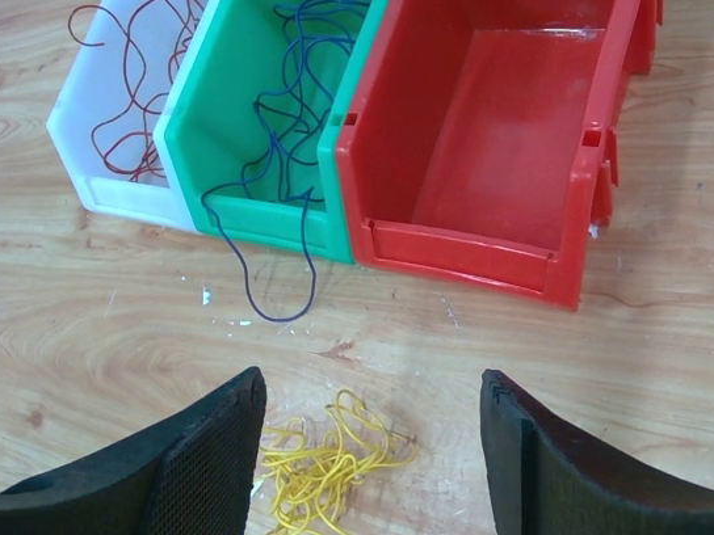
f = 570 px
Q: Does a rightward nudge carry the red plastic bin at (477, 147) away from the centre or toward the centre of the image?
A: away from the centre
Q: If the robot kept only the right half of the image, would the part of the red plastic bin at (477, 147) still be visible?
A: yes
